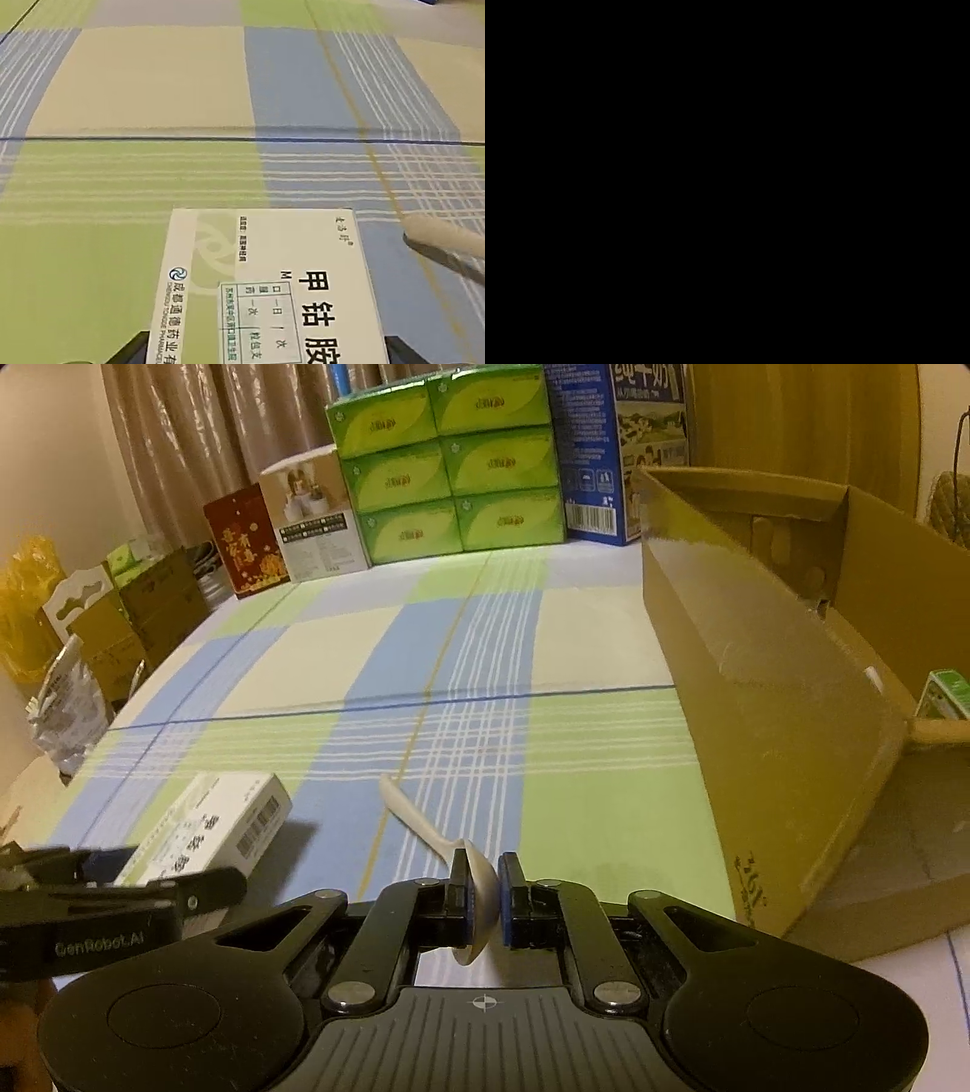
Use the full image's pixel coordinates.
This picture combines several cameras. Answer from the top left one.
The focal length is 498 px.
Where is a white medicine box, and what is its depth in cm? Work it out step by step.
Position in the image: (275, 333)
Edges: (149, 347), (386, 351)
Size in the image = sqrt((386 - 149)^2 + (351 - 347)^2) = 237 px
Physical size ≈ 6.6 cm
Distance from the camera = focal length * physical size / size in the image = 498 * 6.6 / 237 = 13.9 cm
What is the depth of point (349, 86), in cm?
36.1
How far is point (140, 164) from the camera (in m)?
0.269
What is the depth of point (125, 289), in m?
0.207
